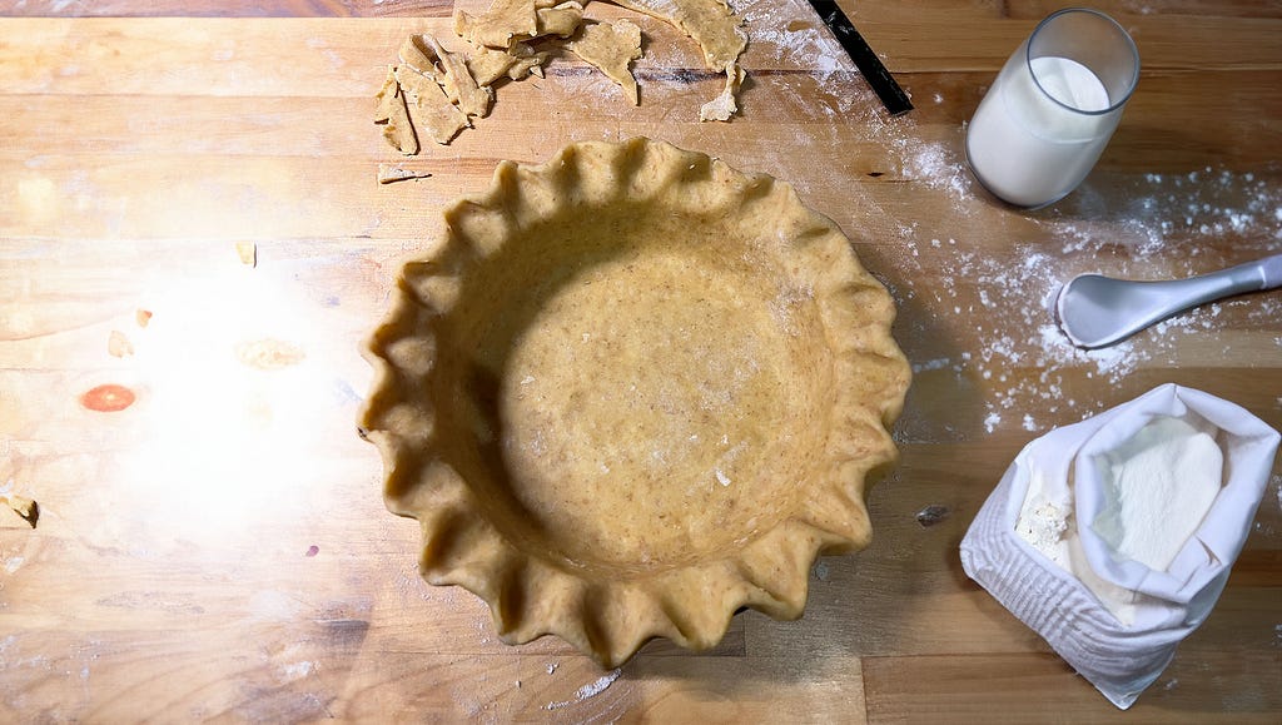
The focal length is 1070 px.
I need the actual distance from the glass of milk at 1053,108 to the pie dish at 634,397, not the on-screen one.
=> roughly 236mm
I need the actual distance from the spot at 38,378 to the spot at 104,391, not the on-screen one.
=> roughly 35mm
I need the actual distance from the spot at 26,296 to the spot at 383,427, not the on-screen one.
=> roughly 245mm
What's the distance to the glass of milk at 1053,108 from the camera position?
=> roughly 496mm
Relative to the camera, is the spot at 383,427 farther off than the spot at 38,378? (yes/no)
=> no
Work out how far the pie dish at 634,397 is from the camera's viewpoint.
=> roughly 499mm
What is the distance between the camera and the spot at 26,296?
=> roughly 550mm
